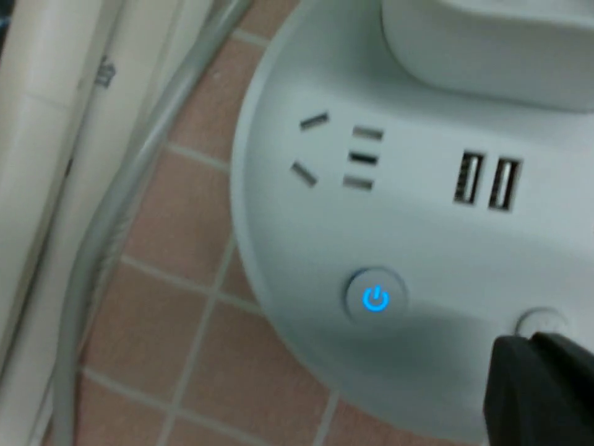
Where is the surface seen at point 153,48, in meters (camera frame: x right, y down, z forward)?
(-0.043, -0.052, 0.173)

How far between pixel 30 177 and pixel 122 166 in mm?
26

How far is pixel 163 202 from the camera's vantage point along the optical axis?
179 mm

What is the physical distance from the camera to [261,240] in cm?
14.9

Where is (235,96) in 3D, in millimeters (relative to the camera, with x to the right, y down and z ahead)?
(-19, -39, 174)

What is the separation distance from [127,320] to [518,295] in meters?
0.12

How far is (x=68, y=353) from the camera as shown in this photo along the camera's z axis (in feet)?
0.58

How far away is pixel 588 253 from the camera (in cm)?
13.4

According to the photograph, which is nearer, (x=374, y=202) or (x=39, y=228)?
(x=374, y=202)

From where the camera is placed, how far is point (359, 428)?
17.1cm

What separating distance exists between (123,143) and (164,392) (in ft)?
0.26

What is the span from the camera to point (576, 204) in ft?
0.44

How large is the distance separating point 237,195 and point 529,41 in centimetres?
8.4

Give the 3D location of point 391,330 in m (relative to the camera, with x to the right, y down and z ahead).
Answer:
(0.024, 0.027, 0.141)

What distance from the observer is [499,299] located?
13.7 centimetres

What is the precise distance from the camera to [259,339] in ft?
0.58

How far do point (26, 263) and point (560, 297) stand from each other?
0.483 ft

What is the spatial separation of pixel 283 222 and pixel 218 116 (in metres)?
0.05

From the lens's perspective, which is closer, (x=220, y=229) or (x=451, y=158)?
(x=451, y=158)

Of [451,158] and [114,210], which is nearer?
[451,158]

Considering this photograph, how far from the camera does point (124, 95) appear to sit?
0.17 metres
